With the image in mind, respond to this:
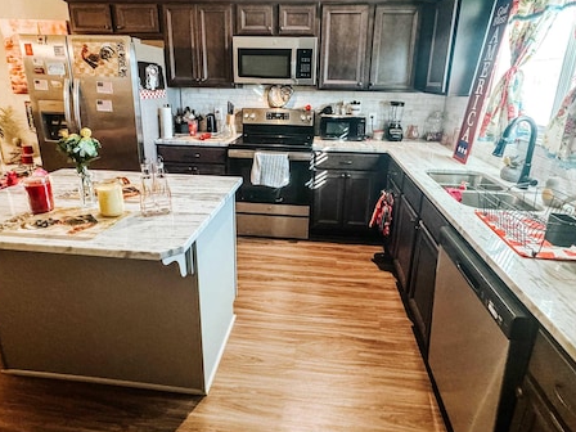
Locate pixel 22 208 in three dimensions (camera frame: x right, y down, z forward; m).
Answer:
(-1.25, -0.05, 1.59)

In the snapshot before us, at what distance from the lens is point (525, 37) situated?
78.8 inches

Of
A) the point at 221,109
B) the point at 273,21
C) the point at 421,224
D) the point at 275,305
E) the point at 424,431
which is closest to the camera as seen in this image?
the point at 424,431

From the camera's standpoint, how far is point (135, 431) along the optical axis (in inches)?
65.6

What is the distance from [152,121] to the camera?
322 cm

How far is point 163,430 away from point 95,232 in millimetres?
988

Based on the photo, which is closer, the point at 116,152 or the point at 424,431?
the point at 424,431

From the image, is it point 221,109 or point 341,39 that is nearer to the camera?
point 341,39

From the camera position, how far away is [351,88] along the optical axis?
3.18 meters

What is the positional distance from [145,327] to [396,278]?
6.30ft

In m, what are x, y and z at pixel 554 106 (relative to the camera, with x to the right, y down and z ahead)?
(1.63, -0.68, 1.95)

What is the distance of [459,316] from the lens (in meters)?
1.45

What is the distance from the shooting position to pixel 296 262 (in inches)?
119

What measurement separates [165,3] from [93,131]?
1.44m

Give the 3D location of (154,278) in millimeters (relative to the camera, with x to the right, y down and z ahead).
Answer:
(-616, 275, 1600)

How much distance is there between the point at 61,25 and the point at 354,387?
4410mm

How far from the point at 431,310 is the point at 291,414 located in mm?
902

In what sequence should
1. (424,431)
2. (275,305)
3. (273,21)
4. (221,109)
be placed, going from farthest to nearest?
(221,109) → (273,21) → (275,305) → (424,431)

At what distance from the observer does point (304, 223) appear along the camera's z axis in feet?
11.0

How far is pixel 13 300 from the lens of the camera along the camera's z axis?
5.74 ft

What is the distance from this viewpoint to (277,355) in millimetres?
2074

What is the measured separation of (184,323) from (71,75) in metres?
2.65

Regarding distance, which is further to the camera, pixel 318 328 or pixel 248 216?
pixel 248 216
